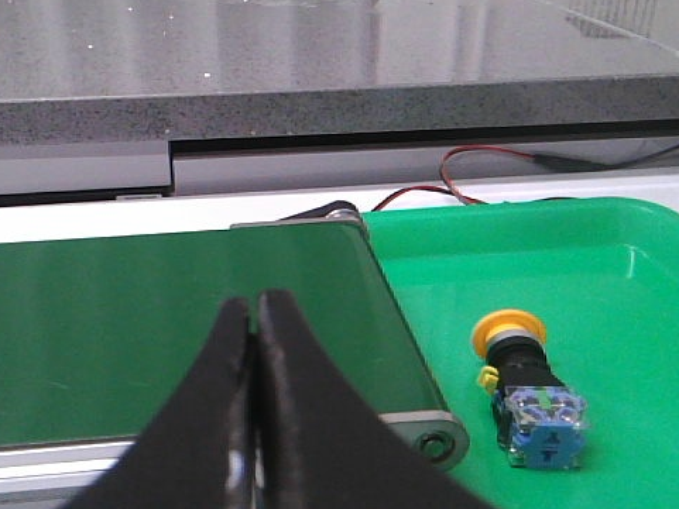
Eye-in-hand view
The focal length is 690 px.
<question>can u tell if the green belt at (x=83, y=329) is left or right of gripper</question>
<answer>left</answer>
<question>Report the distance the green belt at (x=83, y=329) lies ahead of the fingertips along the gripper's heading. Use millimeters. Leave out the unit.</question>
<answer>177</answer>
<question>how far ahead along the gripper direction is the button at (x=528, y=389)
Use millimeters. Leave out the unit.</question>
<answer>182</answer>
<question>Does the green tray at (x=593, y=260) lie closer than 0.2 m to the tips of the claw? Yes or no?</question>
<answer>no</answer>
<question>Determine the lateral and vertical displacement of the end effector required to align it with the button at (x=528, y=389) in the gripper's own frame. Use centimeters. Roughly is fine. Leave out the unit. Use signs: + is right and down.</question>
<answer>(13, 15)</answer>
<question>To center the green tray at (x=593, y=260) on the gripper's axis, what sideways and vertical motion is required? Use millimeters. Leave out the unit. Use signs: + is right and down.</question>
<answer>(238, 170)</answer>
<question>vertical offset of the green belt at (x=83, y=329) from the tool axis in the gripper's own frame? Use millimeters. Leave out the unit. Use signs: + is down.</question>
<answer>117</answer>
